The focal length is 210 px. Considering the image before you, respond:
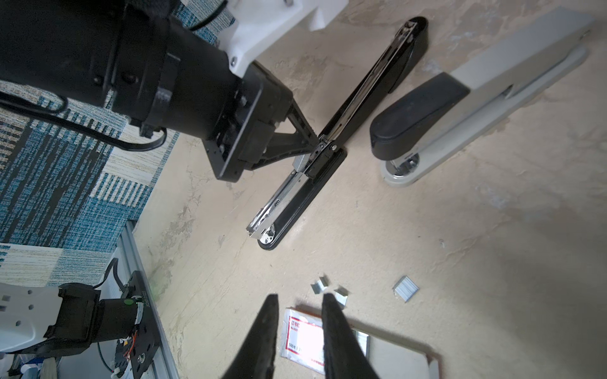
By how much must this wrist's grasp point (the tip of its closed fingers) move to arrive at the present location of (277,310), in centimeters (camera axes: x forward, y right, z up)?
(-0.8, -0.8, 0.4)

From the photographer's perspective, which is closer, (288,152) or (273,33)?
(273,33)

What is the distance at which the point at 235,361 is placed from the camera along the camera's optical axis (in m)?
0.060

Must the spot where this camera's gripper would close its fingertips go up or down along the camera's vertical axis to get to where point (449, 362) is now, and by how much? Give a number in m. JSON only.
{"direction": "down", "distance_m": 0.063}

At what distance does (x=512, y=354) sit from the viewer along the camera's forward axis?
13.1cm

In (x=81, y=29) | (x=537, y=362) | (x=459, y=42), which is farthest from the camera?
(x=459, y=42)

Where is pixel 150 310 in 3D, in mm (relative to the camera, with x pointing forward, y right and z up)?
(390, -273, -212)

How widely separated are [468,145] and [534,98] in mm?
50

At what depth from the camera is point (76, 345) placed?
1.020 ft

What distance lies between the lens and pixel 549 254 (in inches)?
5.27

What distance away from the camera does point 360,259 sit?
0.660 ft

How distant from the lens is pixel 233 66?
127 mm

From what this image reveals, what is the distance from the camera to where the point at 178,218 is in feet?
1.454

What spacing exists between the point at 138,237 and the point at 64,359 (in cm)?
38.8

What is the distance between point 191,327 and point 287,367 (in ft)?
0.603

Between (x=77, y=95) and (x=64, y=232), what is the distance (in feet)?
2.259

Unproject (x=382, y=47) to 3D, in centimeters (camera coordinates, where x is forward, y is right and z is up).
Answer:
(26.0, 10.0, 16.0)

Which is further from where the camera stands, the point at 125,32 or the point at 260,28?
the point at 260,28

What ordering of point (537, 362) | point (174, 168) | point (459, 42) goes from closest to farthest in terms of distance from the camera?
point (537, 362), point (459, 42), point (174, 168)

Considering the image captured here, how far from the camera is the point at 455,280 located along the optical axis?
0.157 metres

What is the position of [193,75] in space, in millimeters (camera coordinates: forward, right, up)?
(117, -59, 57)

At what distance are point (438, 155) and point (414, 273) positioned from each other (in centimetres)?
9.6

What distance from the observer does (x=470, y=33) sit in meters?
0.203

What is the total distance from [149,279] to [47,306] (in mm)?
144

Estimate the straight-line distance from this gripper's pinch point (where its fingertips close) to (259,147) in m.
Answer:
0.088

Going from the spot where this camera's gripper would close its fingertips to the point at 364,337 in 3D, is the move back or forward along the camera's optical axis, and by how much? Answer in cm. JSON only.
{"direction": "forward", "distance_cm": 8.2}

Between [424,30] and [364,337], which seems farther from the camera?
[424,30]
